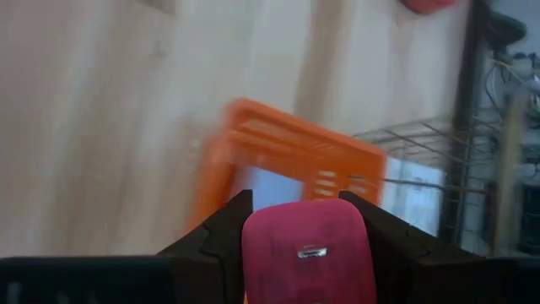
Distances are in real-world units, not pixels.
### Can you estimate how far the spot at (103, 105) is from the spot at (82, 113)?
1.0 cm

### Can you estimate how far the spot at (443, 78) is from the spot at (116, 34)?
30.9 cm

### Can you estimate how far the spot at (103, 97) is from the spot at (165, 121)?
3.3 cm

### Depth reading at the spot at (165, 121)?
15.6 cm

### Looking at this photo, what's the depth of the spot at (82, 113)?
13.6 cm

